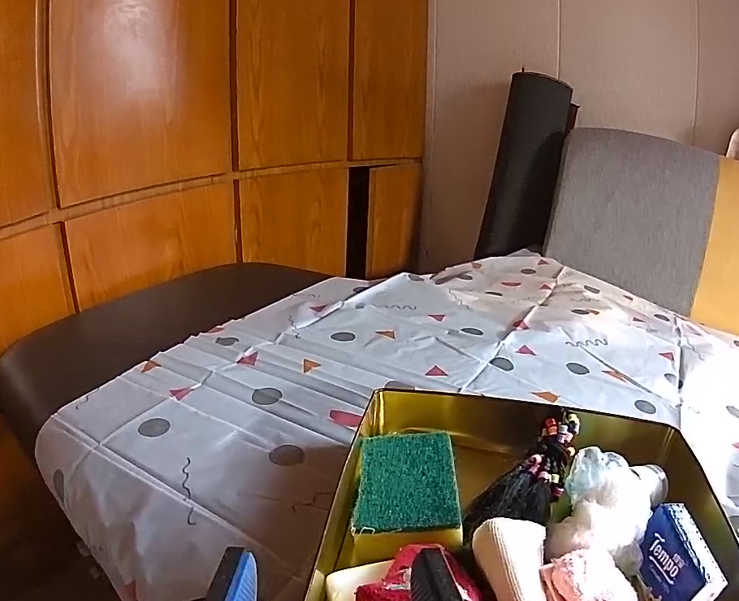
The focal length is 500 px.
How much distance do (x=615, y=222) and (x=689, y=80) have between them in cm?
53.0

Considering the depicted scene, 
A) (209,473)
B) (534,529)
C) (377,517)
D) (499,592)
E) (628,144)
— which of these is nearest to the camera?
(499,592)

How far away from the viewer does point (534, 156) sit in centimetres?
121.3

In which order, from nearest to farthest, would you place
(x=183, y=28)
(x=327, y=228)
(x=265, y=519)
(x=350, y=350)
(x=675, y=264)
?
(x=265, y=519) < (x=350, y=350) < (x=183, y=28) < (x=675, y=264) < (x=327, y=228)

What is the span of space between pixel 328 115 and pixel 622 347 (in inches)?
34.18

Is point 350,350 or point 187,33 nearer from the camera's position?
point 350,350

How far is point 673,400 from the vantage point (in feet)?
1.69

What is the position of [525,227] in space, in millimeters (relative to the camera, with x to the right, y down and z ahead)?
(397, -201, 1238)

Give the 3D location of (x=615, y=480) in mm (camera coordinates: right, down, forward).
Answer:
(163, 106, 281)

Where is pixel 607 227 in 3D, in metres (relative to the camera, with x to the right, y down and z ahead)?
(0.540, -0.194, 1.056)

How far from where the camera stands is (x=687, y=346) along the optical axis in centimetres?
64.5

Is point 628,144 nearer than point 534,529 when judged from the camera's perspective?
No

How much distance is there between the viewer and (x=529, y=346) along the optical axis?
618mm

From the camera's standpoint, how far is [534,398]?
501mm

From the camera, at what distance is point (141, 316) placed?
2.273 feet

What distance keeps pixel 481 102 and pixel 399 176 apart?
0.36 meters

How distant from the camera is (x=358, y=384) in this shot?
513 mm

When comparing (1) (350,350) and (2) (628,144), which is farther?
(2) (628,144)

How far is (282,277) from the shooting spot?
0.86 m

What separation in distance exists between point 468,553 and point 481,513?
0.04 metres

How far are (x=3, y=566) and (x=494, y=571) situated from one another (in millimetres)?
916

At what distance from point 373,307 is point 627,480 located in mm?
486

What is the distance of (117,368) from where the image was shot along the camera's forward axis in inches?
21.22
